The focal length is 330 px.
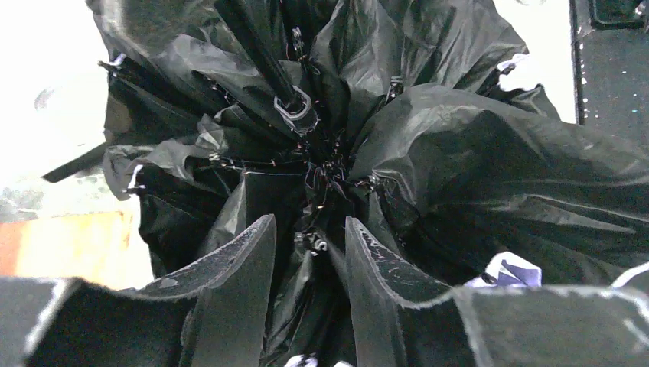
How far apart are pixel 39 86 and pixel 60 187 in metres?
0.19

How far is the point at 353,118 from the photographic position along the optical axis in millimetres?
197

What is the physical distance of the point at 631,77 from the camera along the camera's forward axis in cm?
29.5

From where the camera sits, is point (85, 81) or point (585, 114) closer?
point (585, 114)

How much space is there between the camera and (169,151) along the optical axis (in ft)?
0.68

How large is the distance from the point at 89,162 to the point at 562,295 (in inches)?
18.35

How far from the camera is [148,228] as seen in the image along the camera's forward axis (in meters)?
0.20

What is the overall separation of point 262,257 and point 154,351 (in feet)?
0.21

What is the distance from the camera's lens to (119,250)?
14.85 inches

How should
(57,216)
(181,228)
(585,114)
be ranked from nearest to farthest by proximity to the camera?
(181,228), (585,114), (57,216)

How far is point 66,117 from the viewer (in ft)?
1.47

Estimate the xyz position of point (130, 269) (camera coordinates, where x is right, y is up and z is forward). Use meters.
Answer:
(-0.220, -0.096, 0.373)

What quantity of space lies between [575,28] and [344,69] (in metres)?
0.29

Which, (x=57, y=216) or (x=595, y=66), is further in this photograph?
(x=57, y=216)

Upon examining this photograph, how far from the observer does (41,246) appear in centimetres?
40.5

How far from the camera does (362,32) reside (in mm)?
188

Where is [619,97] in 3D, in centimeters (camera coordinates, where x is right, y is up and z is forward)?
(26.5, 7.9, 29.3)

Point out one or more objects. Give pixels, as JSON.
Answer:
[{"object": "crumpled black canopy", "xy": [459, 168]}]
